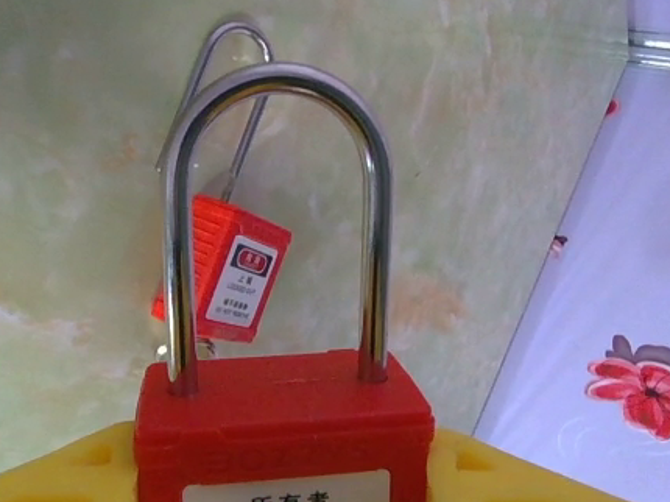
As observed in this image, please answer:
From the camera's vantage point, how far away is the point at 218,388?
0.269ft

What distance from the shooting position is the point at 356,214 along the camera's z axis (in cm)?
30.7

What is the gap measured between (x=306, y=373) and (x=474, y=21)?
313mm

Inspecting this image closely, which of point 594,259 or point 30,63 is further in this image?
point 594,259

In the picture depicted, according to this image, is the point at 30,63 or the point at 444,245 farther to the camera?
the point at 444,245

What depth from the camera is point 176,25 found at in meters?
0.18

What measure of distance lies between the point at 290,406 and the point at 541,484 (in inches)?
1.22

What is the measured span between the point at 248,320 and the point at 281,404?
14.5cm

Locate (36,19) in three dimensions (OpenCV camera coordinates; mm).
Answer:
(-74, -57, 143)

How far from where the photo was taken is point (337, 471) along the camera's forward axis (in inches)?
3.04

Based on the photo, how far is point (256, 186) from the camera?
236mm

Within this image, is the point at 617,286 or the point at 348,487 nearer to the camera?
the point at 348,487

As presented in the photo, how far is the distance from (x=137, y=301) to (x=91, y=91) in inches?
2.88

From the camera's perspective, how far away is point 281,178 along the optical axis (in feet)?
0.81

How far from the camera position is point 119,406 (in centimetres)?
21.0

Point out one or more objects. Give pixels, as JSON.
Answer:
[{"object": "closed shackle", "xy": [279, 75]}]

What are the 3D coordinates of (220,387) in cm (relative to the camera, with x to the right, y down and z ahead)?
(-1.6, 1.8, 8.3)

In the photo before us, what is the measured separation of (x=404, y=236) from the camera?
1.189 ft
